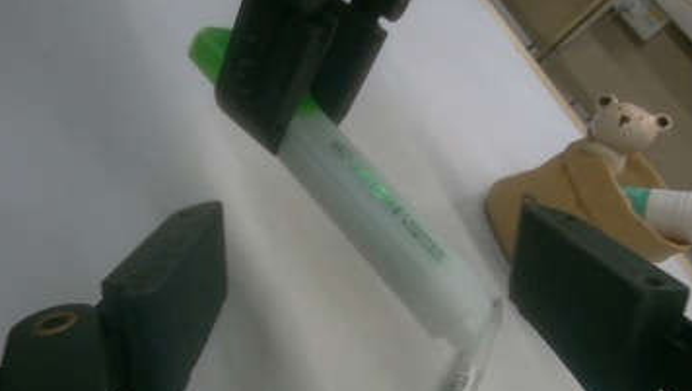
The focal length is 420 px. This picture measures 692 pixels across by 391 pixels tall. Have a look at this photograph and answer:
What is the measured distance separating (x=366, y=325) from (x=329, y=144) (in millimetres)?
96

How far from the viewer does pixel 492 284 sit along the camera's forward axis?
0.805ft

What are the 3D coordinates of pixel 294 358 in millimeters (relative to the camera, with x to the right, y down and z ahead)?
(-20, 63, 161)

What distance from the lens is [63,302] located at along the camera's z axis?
0.429 feet

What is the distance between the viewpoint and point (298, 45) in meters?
0.099

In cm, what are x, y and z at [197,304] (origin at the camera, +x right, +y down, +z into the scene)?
(-2.9, 2.1, 8.0)

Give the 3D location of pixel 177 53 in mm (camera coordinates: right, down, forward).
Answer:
(-86, -73, 213)

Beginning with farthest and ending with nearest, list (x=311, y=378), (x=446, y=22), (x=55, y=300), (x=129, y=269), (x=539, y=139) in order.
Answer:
1. (x=446, y=22)
2. (x=539, y=139)
3. (x=311, y=378)
4. (x=55, y=300)
5. (x=129, y=269)

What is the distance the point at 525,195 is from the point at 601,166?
4.3 centimetres

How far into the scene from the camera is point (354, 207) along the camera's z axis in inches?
4.65

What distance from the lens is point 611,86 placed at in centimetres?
148.6

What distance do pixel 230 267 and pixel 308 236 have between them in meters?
0.042

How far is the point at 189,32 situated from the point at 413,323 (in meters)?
0.191

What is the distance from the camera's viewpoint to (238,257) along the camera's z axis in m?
0.171

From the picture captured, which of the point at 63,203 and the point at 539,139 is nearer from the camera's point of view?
the point at 63,203

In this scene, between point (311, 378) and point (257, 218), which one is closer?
point (311, 378)

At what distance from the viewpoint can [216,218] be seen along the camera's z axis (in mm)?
93

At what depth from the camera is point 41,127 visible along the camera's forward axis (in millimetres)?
156

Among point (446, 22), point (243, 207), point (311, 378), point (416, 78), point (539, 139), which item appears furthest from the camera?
point (446, 22)

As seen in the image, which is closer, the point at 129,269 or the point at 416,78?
the point at 129,269

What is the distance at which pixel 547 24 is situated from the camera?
1617 millimetres

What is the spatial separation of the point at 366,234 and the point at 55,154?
0.404 feet

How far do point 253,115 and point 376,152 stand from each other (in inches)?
5.79
